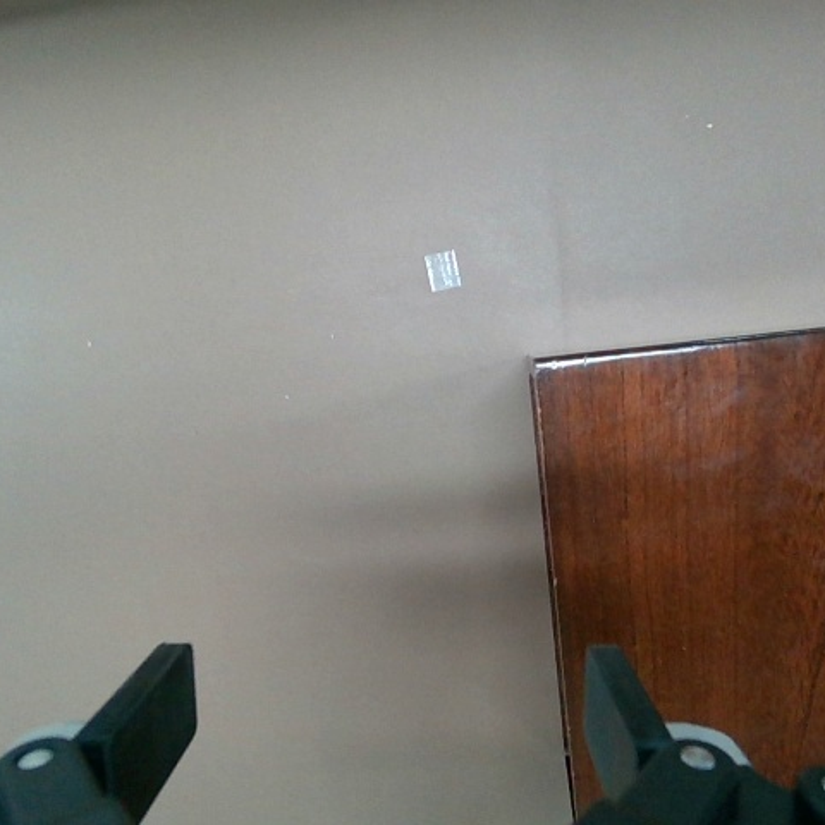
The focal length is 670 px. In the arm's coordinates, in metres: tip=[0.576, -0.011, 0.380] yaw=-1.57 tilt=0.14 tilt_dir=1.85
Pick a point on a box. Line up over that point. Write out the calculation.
Box: at (769, 552)
Going straight down, the gripper lands at: (479, 437)
Gap right in the image ≈ 0.154 m
Gap up in the image ≈ -0.025 m
Image right, in the arm's axes = (cos(yaw), sin(yaw)) = (cos(-1.57), sin(-1.57)) = (0.001, -1.000)
Image up, in the arm's axes = (-sin(yaw), cos(yaw)) = (1.000, 0.001)
Move = gap right × image right + gap up × image up = 0.154 × (0.001, -1.000) + (-0.025) × (1.000, 0.001) = (-0.025, -0.154) m
New position = tip + move = (0.576, -0.011) + (-0.025, -0.154) = (0.551, -0.165) m
Length of the move = √((-0.025)² + (-0.154)²) = 0.156 m
Lined up to begin with (within 0.02 m)? 0.156 ≥ 0.02, so no
